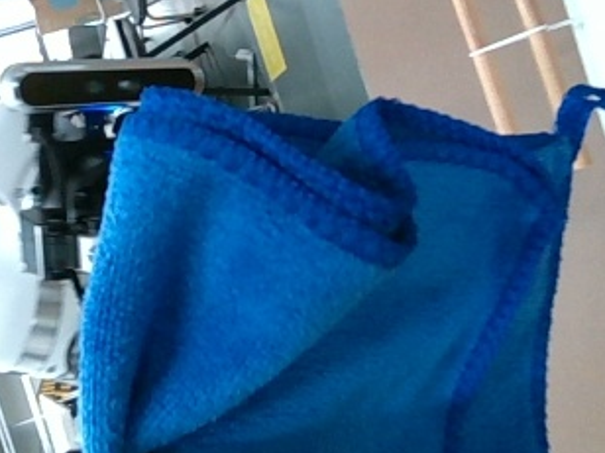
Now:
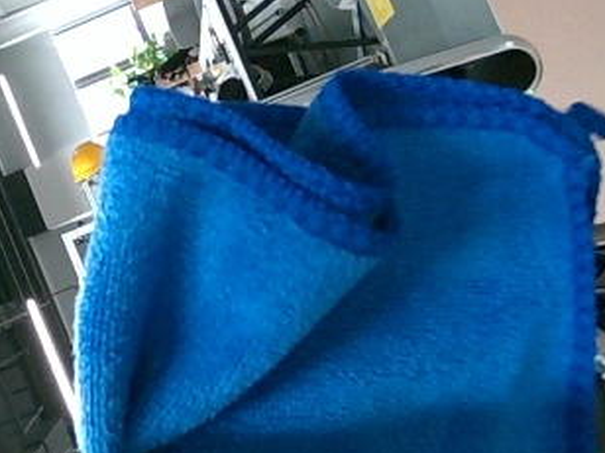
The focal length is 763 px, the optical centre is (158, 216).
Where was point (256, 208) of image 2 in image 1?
moved
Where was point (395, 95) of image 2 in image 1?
moved
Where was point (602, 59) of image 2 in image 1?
hidden
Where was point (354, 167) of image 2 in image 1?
moved
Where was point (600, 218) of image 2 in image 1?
hidden
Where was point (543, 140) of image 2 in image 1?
moved
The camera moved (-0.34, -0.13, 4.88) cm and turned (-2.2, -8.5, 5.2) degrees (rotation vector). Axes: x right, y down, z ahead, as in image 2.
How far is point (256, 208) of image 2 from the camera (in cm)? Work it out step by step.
Match in image 1: it moved, so can't triangulate
Depth by eye ≈ 13.9 cm
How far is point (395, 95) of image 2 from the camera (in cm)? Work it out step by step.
Match in image 1: it moved, so can't triangulate
Depth by eye ≈ 15.1 cm
